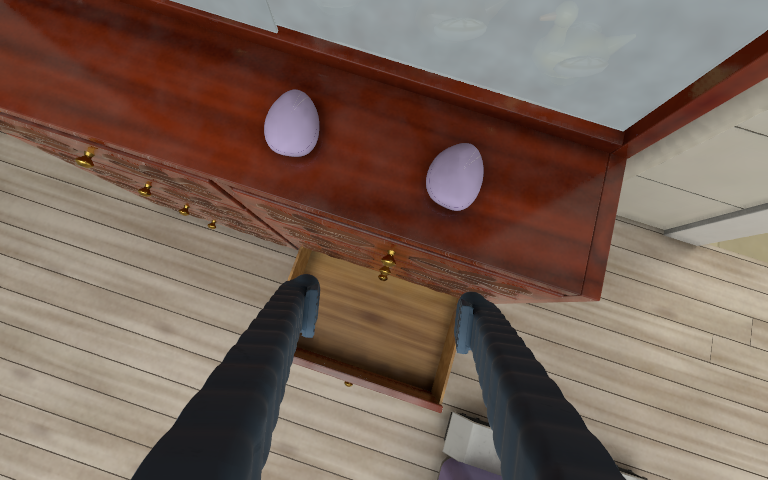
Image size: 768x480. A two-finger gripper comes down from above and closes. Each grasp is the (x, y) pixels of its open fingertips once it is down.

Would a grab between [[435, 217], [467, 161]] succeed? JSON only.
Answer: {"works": false, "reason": "finger_hits_object"}

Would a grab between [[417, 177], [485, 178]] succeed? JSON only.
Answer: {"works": true}

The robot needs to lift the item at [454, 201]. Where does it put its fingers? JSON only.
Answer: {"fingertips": [[423, 163], [483, 199]]}

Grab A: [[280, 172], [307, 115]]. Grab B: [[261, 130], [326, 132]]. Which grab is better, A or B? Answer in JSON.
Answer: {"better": "B", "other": "finger_hits_object"}

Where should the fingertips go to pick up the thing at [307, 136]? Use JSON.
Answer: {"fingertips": [[260, 129], [328, 129]]}

